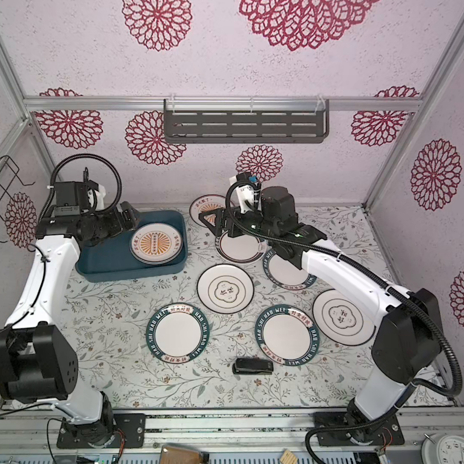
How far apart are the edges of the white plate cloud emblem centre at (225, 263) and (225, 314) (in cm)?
17.3
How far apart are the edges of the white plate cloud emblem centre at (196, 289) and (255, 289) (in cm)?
18.6
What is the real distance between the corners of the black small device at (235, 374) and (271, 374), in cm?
9.4
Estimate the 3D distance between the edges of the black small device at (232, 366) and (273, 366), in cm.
10.7
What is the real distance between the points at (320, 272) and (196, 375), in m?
0.465
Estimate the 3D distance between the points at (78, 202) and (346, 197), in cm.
103.7
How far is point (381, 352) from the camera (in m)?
0.498
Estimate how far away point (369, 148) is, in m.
1.105
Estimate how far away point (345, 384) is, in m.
0.829
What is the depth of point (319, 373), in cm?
84.5
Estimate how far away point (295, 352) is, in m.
0.865
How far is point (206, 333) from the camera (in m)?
0.902
